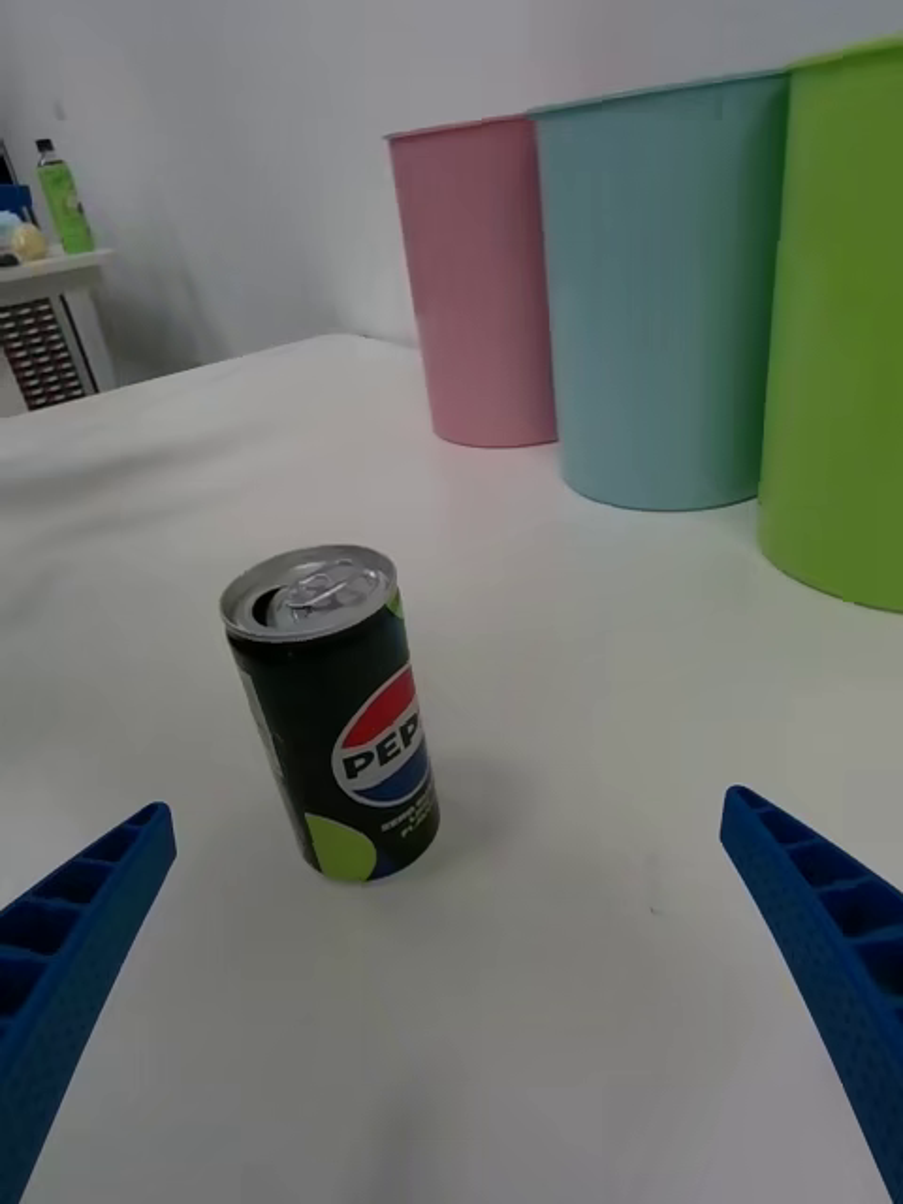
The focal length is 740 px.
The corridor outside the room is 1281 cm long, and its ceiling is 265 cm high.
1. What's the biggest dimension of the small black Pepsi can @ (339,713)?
Around 113 millimetres
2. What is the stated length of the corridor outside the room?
1281 cm
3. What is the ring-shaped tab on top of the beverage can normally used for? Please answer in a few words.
Opening the can.
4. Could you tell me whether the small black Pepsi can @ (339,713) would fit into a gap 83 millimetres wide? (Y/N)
Y
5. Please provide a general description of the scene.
A dark beverage can stands on a white surface between two blue gripper fingers. Behind it, to the right, pink, light blue and green containers are lined up near a pale wall. A bottle with green contents or a green label stands on a separate white surface in the left background.
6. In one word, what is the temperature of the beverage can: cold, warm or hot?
Unknown
